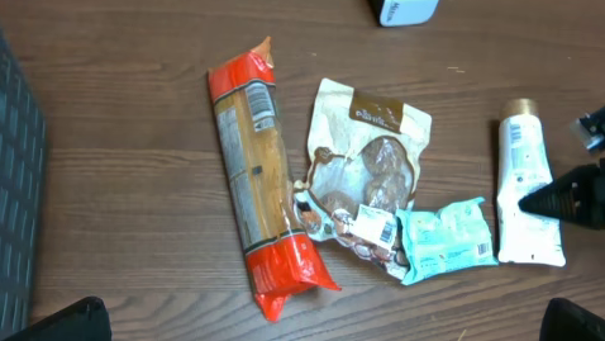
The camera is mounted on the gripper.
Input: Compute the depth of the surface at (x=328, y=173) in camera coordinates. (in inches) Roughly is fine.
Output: around 19in
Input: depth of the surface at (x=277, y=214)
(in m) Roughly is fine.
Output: around 0.41m
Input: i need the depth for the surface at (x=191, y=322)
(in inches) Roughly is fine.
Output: around 16in
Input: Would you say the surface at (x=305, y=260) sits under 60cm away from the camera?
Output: yes
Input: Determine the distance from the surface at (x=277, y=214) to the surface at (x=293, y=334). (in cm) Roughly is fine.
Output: around 12cm
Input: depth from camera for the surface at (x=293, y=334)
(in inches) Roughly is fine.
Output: around 16in
